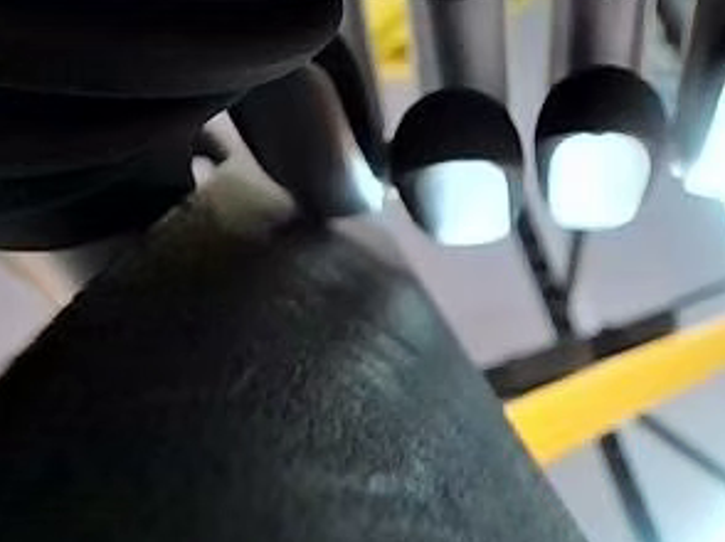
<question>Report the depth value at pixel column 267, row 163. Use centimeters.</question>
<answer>11.4 cm</answer>
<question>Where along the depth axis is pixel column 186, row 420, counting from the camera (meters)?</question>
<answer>0.067 m</answer>
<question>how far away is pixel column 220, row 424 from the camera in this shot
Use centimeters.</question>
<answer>7.1 cm</answer>
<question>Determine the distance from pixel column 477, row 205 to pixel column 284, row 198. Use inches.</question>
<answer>1.2 in</answer>
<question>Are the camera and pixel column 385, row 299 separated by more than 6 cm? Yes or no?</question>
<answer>Yes</answer>
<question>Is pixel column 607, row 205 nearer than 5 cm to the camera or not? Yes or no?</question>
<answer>No</answer>
